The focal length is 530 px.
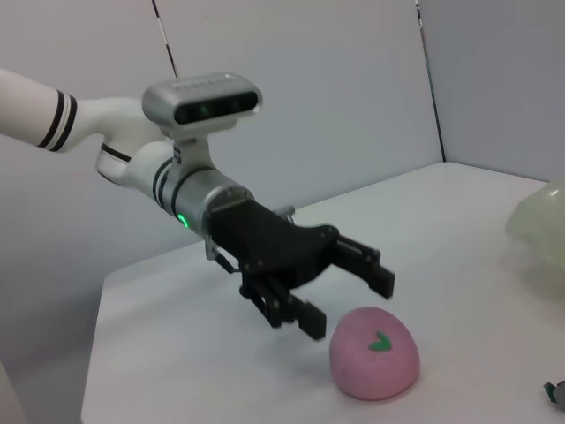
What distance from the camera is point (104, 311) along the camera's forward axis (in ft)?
2.192

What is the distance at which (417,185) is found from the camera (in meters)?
0.836

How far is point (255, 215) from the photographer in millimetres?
417

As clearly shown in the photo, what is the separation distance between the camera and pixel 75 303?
0.822 meters

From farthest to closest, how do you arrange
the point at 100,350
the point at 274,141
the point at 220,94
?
the point at 274,141
the point at 100,350
the point at 220,94

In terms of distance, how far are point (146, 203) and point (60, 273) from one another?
16.3cm

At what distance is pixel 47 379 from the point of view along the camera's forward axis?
0.841m

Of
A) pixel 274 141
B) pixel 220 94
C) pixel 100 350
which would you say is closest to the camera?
pixel 220 94

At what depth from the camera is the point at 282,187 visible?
0.866 m

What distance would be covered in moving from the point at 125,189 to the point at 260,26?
313mm

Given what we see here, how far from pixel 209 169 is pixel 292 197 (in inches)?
16.40

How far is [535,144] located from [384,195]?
22.5 centimetres

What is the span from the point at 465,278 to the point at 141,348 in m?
0.328

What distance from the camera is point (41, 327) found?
81.7cm

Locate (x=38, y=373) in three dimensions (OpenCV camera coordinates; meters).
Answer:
(-0.387, 0.247, 0.835)

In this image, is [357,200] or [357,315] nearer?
[357,315]

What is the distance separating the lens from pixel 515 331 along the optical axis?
16.23 inches

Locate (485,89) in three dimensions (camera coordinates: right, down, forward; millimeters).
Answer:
(275, -173, 752)

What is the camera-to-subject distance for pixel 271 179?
85.7 cm

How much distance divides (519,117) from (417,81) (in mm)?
214

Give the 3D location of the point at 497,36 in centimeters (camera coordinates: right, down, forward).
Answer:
(26.8, -22.7, 69.3)
